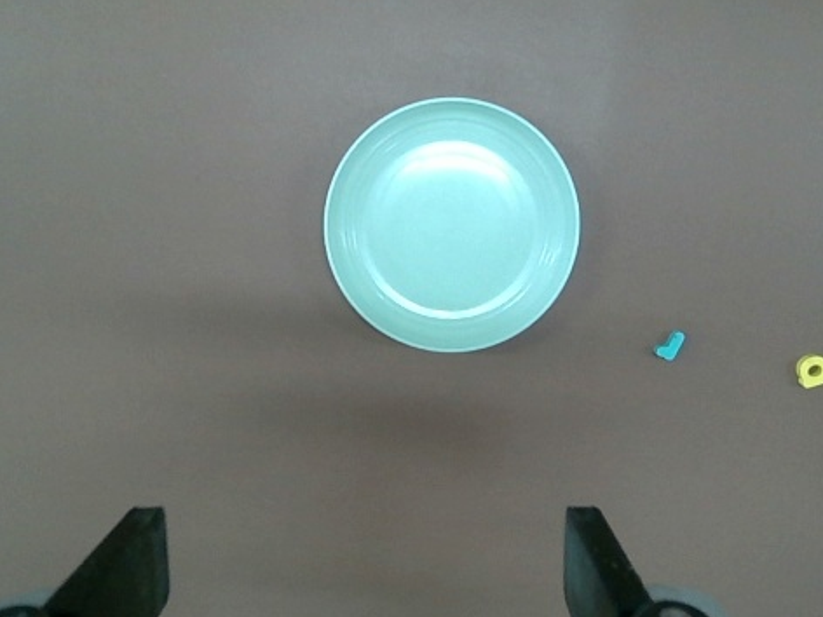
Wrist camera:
Distance, please: fingertips to the green plate at (452, 204). Give it in cm. 39.3 cm
